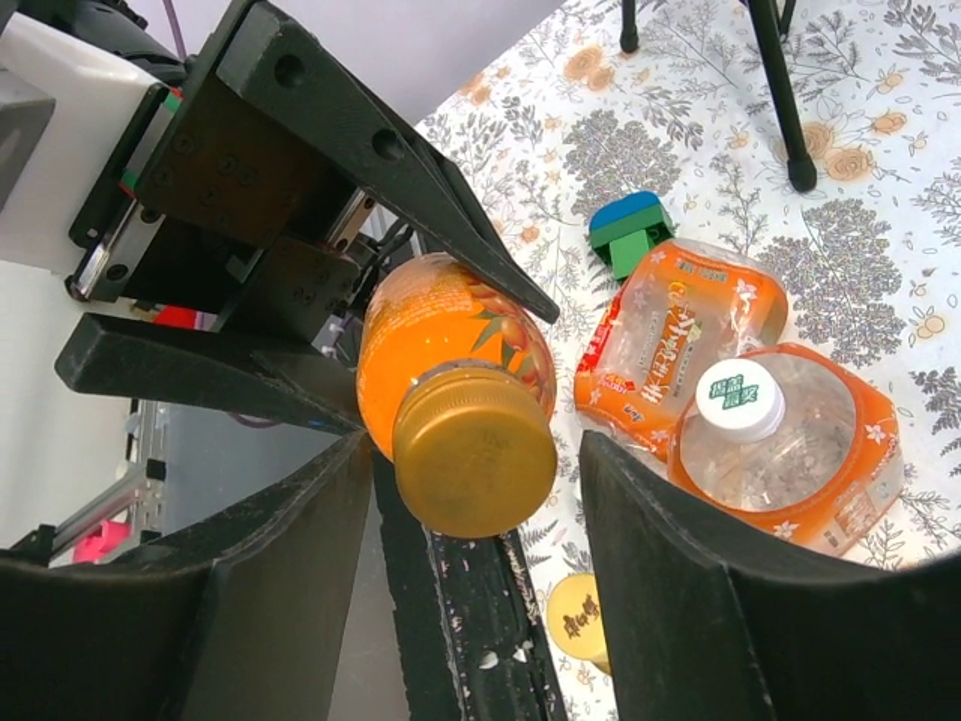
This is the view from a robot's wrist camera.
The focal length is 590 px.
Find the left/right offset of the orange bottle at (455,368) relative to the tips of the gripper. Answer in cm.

left: 0.5 cm

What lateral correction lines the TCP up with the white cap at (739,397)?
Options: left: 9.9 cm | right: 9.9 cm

right: 9.9 cm

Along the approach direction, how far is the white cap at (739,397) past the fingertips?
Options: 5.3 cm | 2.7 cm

5.3 cm

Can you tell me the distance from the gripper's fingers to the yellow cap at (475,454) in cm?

1.1 cm

